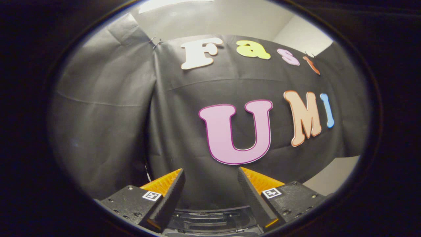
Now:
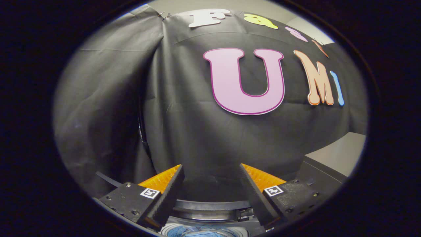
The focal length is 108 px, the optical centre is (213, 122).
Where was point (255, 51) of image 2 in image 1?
[246, 105]
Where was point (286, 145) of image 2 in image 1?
hidden
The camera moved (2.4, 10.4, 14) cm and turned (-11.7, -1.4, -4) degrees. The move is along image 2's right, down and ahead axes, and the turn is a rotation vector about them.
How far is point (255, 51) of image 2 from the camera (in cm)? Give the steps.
In image 1: (246, 105)
Lens distortion: too large to triangulate
Depth ~ 25.8 cm
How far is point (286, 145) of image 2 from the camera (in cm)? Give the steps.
In image 1: hidden, so can't triangulate
Depth ~ 29.5 cm
